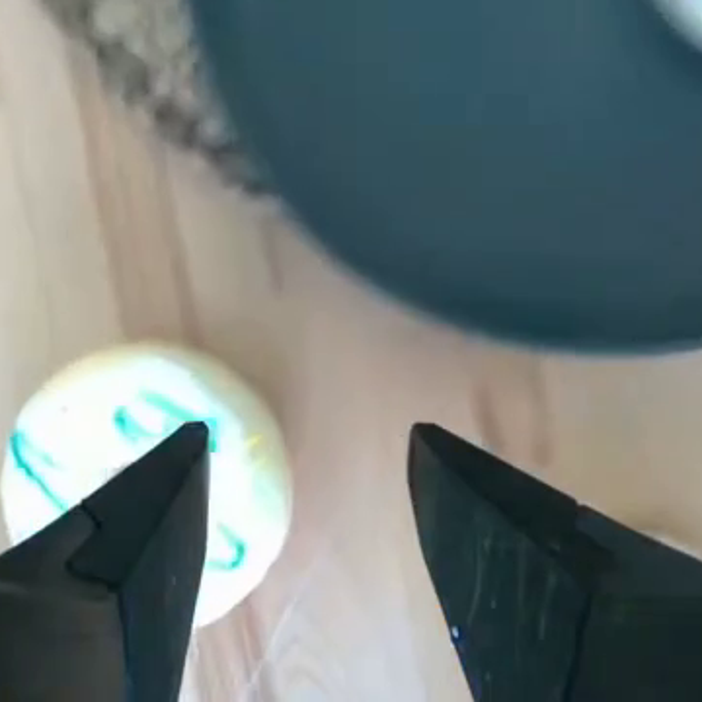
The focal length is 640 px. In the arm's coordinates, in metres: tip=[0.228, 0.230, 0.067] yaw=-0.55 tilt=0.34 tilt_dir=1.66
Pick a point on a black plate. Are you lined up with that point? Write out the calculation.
Black plate: pixel (603, 194)
Where the gripper would land: (354, 393)
Error right in the image ≈ 0.060 m
Error up in the image ≈ 0.053 m
Image right, in the arm's axes = (cos(yaw), sin(yaw)) = (cos(-0.55), sin(-0.55)) = (0.853, -0.523)
Image up, in the arm's axes = (-sin(yaw), cos(yaw)) = (0.523, 0.853)
Move = error right × image right + error up × image up = 0.060 × (0.853, -0.523) + 0.053 × (0.523, 0.853) = (0.079, 0.014) m
Target = tip + move = (0.228, 0.230) + (0.079, 0.014) = (0.307, 0.244) m
Distance to move = √(0.079² + 0.014²) = 0.080 m
Lined up (within 0.02 m)? 0.080 ≥ 0.02, so no
